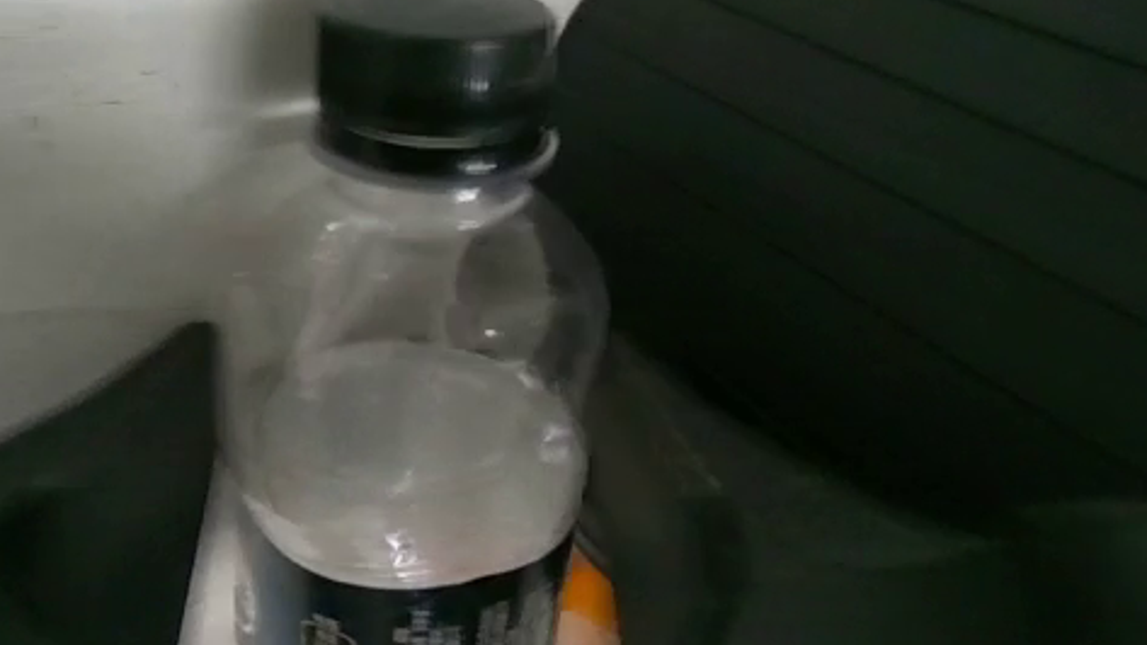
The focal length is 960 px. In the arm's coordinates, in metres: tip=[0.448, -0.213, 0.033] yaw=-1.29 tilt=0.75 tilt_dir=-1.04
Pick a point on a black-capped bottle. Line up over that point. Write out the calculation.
Black-capped bottle: pixel (406, 476)
Where the gripper would land: (403, 348)
Error right in the picture ≈ -0.022 m
Error up in the picture ≈ 0.015 m (measured parallel to the ground, though from here the point appears below the landing spot)
Picture right, in the arm's axes = (cos(yaw), sin(yaw)) = (cos(-1.29), sin(-1.29)) = (0.277, -0.961)
Picture up, in the arm's axes = (-sin(yaw), cos(yaw)) = (0.961, 0.277)
Move = error right · picture right + error up · picture up = -0.022 · (0.277, -0.961) + 0.015 · (0.961, 0.277) = (0.008, 0.025) m
Goal = tip + move = (0.448, -0.213) + (0.008, 0.025) = (0.456, -0.188) m
Distance to move = √(0.008² + 0.025²) = 0.026 m
Already lined up (within 0.02 m)? 0.026 ≥ 0.02, so no
